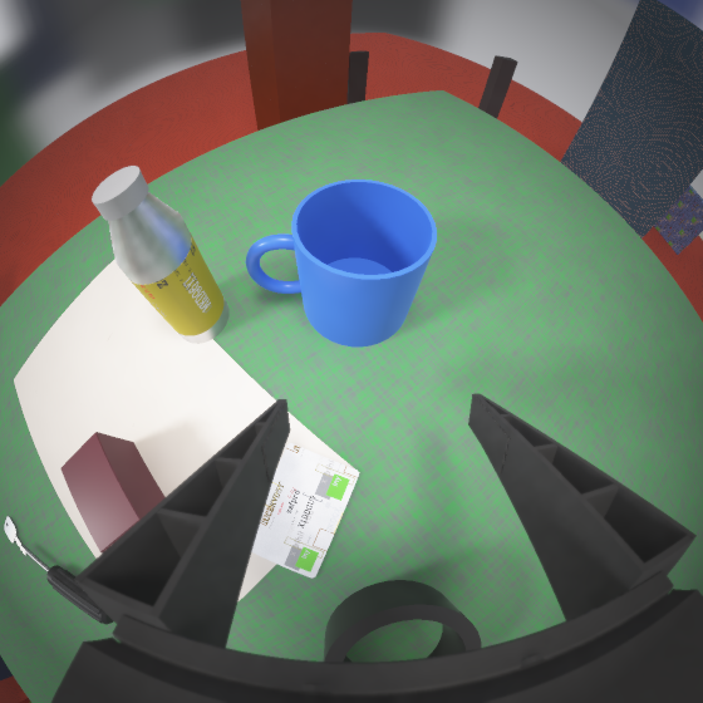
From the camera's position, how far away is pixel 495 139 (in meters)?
0.403

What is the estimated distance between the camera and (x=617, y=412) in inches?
8.99

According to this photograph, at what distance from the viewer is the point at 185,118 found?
5.333 feet

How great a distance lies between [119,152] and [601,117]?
317.1 cm

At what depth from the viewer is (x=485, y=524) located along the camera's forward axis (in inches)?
7.54

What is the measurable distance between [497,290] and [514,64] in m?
2.142

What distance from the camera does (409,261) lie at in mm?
231

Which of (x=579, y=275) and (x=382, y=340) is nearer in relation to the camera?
(x=382, y=340)

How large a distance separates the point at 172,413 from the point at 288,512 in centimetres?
11.7

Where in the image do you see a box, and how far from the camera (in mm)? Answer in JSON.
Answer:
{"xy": [111, 487], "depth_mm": 142}

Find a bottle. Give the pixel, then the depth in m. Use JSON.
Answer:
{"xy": [161, 256], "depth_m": 0.144}

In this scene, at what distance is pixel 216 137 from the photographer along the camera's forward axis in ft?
4.823

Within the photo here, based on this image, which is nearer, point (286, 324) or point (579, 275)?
point (286, 324)

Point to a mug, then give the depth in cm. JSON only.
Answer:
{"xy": [354, 244], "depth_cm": 25.4}

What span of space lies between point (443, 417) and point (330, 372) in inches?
3.62

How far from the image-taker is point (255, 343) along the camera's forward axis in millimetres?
239

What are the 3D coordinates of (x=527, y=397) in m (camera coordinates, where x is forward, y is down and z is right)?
(0.232, 0.039, 0.149)

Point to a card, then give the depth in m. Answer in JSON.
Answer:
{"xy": [303, 510], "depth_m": 0.191}

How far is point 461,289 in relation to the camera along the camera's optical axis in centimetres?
26.9

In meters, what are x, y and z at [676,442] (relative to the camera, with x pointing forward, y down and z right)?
(0.215, 0.110, 0.393)
